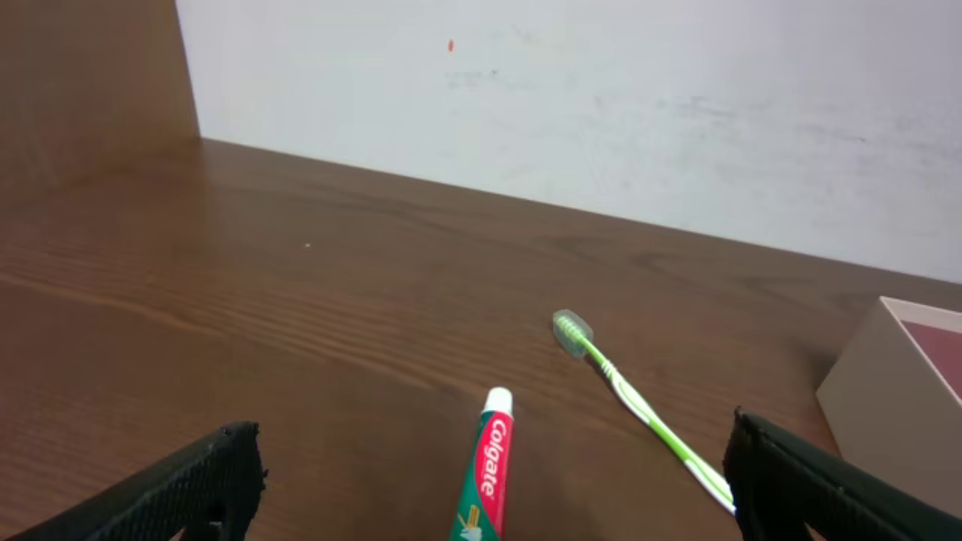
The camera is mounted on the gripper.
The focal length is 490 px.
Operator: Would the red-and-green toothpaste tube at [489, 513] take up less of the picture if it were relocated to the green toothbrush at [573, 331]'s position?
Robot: Yes.
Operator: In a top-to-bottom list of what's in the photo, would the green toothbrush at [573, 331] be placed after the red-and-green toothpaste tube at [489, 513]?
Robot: No.
